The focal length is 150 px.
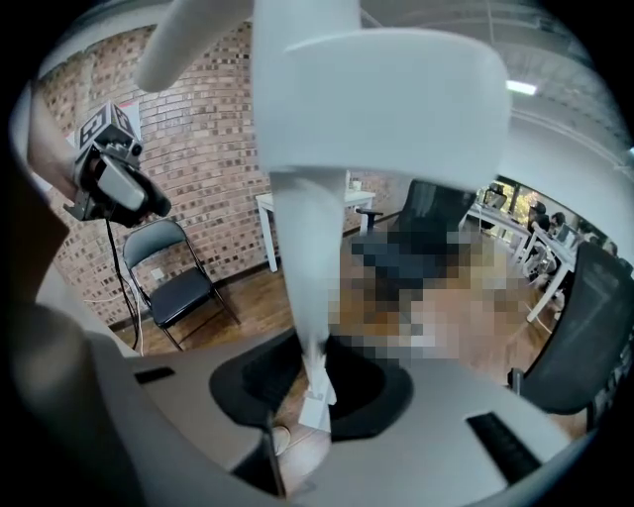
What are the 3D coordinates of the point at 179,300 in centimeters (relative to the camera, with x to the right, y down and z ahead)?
(-75.7, 27.4, 64.1)

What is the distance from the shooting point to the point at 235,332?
3.013 ft

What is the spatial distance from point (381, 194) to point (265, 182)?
1.957 metres

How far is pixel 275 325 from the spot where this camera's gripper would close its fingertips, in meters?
1.035

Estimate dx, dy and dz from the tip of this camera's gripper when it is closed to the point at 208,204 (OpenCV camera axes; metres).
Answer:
(-0.813, -0.416, 0.870)

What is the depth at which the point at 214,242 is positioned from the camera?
111.9 centimetres

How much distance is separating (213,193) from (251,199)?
0.309 metres

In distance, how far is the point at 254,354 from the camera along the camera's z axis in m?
0.062

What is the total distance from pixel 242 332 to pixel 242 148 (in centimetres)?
137.4

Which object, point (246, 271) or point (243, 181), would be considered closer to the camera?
point (243, 181)

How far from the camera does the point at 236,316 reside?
1.032m

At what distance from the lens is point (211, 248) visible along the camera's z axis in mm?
1121

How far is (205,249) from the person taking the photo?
1090 mm

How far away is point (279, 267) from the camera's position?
1558mm

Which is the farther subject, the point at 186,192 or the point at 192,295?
the point at 186,192

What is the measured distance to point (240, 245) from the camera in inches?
50.27

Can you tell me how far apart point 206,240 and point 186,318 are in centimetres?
68.5

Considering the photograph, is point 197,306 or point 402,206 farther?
point 402,206

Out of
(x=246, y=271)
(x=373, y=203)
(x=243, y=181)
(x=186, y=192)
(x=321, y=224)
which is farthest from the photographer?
(x=373, y=203)

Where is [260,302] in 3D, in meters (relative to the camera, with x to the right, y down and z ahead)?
(-0.458, 0.423, 1.161)

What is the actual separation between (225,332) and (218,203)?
97.5 centimetres

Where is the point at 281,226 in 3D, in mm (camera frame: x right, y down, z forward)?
(-13, -10, 57)

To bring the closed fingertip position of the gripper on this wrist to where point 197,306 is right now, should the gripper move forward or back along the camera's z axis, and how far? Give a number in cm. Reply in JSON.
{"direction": "forward", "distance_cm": 56.4}

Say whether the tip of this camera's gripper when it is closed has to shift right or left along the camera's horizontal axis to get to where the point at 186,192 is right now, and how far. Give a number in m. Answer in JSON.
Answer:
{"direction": "left", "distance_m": 0.923}

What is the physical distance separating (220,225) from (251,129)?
0.809 metres

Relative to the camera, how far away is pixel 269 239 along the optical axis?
1.324 m

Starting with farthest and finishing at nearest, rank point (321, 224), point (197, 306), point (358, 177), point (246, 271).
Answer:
point (358, 177)
point (246, 271)
point (197, 306)
point (321, 224)
